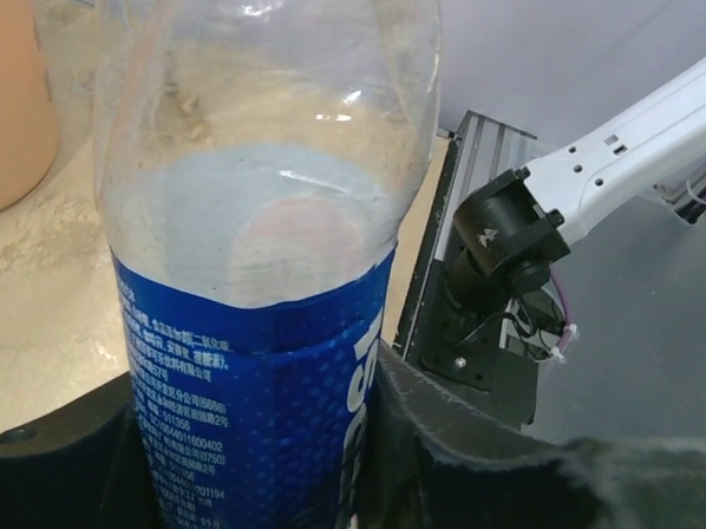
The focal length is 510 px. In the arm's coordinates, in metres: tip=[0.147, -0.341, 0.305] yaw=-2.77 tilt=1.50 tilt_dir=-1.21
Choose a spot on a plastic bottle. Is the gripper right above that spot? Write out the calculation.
Plastic bottle: pixel (281, 228)
Where the gripper would land: (242, 520)
Gap right in the picture ≈ -0.006 m (measured in the arm's xy plane; from this camera angle, the point appears right of the landing spot)
Gap up in the picture ≈ -0.026 m (measured in the arm's xy plane; from this camera angle, the point appears above the landing spot)
Picture right, in the arm's axes = (cos(yaw), sin(yaw)) = (cos(-2.77), sin(-2.77)) = (-0.932, -0.363)
Picture up, in the arm's axes = (-sin(yaw), cos(yaw)) = (0.363, -0.932)
Move = gap right * picture right + gap up * picture up = -0.006 * (-0.932, -0.363) + (-0.026) * (0.363, -0.932) = (-0.004, 0.026) m
New position = tip + move = (0.147, -0.341) + (-0.004, 0.026) = (0.143, -0.315) m
Length of the move = sqrt((-0.004)^2 + 0.026^2) = 0.026 m
Lined up (within 0.02 m)? 0.026 >= 0.02, so no
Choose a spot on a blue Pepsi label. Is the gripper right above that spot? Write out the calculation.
Blue Pepsi label: pixel (254, 376)
Where the gripper would land: (242, 520)
Gap right in the picture ≈ -0.008 m (measured in the arm's xy plane; from this camera angle, the point appears right of the landing spot)
Gap up in the picture ≈ -0.041 m (measured in the arm's xy plane; from this camera angle, the point appears above the landing spot)
Picture right, in the arm's axes = (cos(yaw), sin(yaw)) = (cos(-2.77), sin(-2.77)) = (-0.932, -0.363)
Picture up, in the arm's axes = (-sin(yaw), cos(yaw)) = (0.363, -0.932)
Move = gap right * picture right + gap up * picture up = -0.008 * (-0.932, -0.363) + (-0.041) * (0.363, -0.932) = (-0.007, 0.041) m
New position = tip + move = (0.147, -0.341) + (-0.007, 0.041) = (0.140, -0.300) m
Length of the move = sqrt((-0.007)^2 + 0.041^2) = 0.042 m
Lined up (within 0.02 m)? 0.042 >= 0.02, so no
